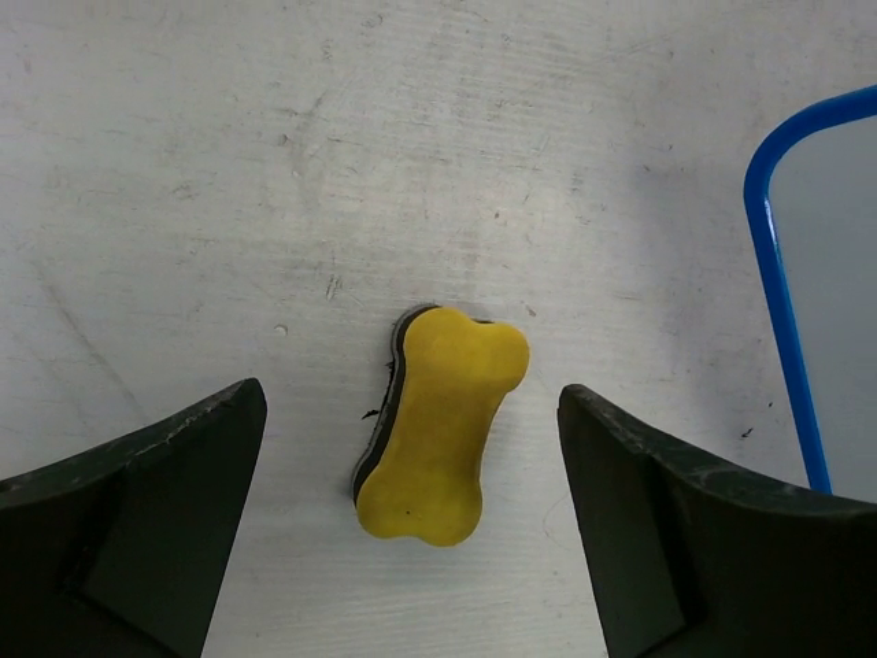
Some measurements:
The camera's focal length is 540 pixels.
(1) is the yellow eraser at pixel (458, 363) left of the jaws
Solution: no
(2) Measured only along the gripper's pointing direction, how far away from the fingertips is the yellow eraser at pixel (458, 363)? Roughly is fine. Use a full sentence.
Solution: Depth-wise, along the approach, the yellow eraser at pixel (458, 363) lies in front of the fingers by 1 cm.
